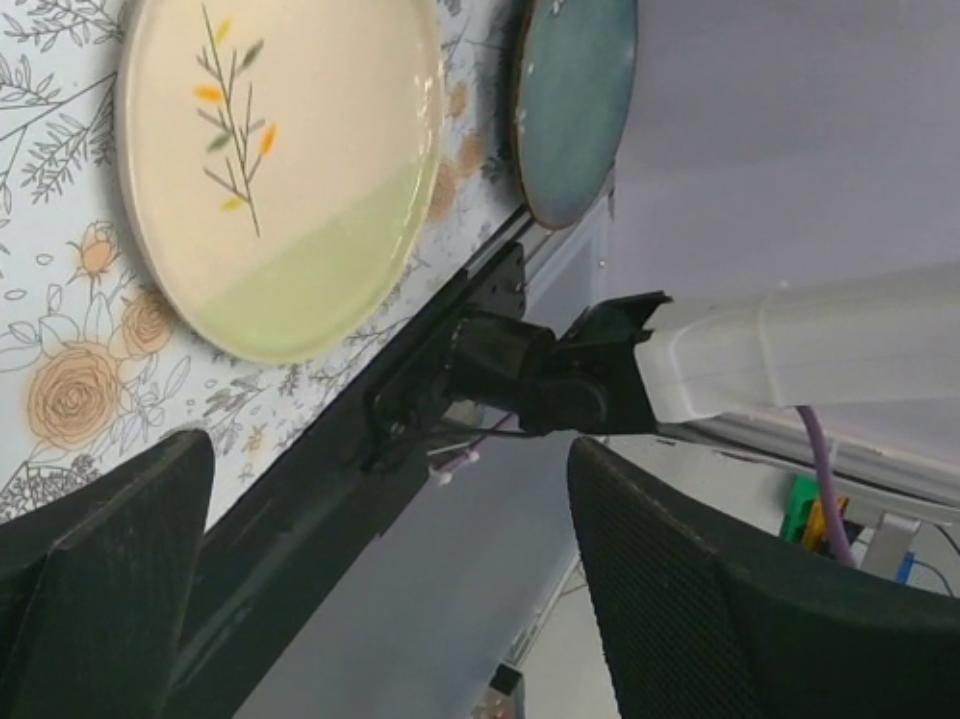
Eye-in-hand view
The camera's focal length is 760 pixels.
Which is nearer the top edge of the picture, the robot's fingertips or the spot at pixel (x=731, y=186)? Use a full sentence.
The spot at pixel (x=731, y=186) is closer to the top edge than the robot's fingertips.

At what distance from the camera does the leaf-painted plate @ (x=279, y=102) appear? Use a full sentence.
The distance from the camera to the leaf-painted plate @ (x=279, y=102) comes out to 33.2 cm.

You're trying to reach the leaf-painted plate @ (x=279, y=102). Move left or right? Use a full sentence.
With respect to the fingers, the leaf-painted plate @ (x=279, y=102) is located on the left.

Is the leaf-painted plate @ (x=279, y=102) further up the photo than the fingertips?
Yes.

